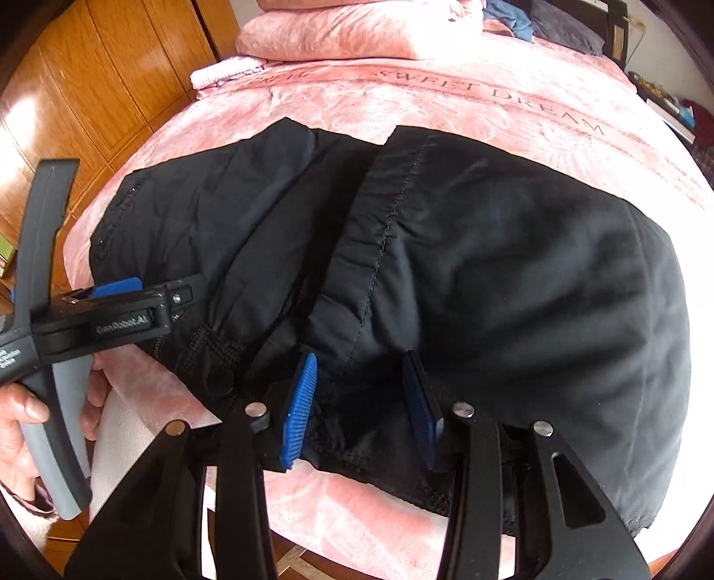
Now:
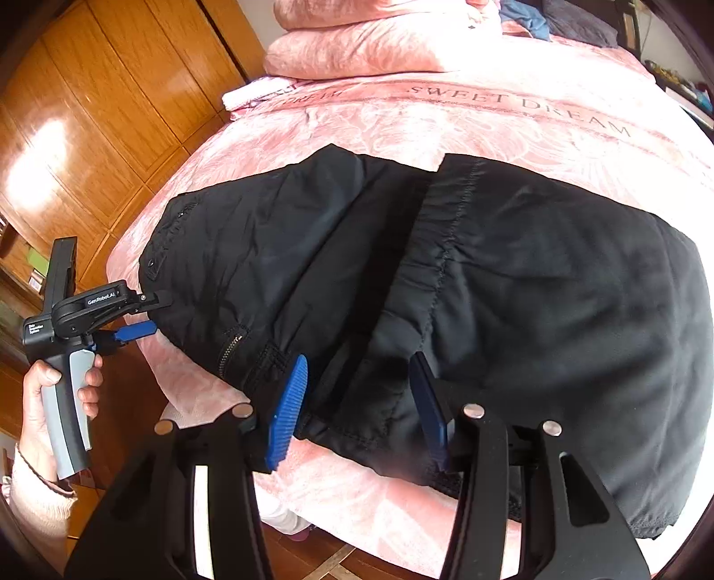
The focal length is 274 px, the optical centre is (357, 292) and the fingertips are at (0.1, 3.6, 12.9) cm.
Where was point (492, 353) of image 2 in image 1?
[436, 341]
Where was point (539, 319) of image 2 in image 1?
[490, 305]
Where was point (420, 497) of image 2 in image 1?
[364, 495]
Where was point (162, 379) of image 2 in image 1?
[105, 363]
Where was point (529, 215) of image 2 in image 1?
[483, 190]
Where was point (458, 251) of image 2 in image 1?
[402, 228]
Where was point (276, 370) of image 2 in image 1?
[209, 352]
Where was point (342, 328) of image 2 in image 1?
[280, 311]
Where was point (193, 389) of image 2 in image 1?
[132, 373]
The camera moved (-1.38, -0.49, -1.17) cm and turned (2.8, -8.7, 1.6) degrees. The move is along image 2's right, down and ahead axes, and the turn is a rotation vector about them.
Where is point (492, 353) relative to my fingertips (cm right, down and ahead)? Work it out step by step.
Match in image 1: (436, 341)
Lens distortion: too large to triangulate
Estimated depth ≈ 11.6 cm
Right of the camera ≈ 6.4 cm
Down from the camera ≈ 2.9 cm
Offset = (right, down, depth) - fingertips = (6.4, 2.9, 11.6) - (0.1, 3.6, 12.9) = (6.3, -0.7, -1.3) cm
Between the fingers? no
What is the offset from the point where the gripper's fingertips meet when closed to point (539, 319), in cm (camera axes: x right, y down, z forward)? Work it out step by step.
Match in image 1: (490, 305)
Lens distortion: too large to triangulate
Estimated depth ≈ 11.1 cm
Right of the camera ≈ 8.8 cm
Down from the camera ≈ 1.3 cm
Offset = (right, down, depth) - fingertips = (8.8, 1.3, 11.1) - (0.1, 3.6, 12.9) = (8.7, -2.3, -1.8) cm
Between the fingers? no
